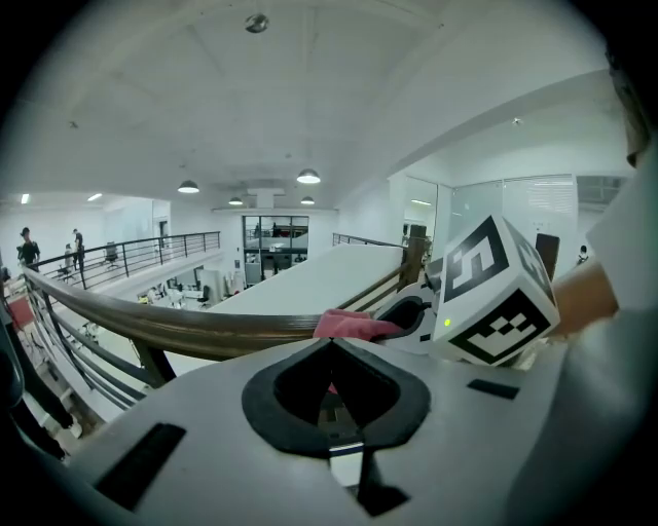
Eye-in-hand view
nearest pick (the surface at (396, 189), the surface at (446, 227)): the surface at (396, 189)
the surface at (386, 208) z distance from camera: 3.20 metres
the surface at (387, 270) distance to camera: 2.06 metres
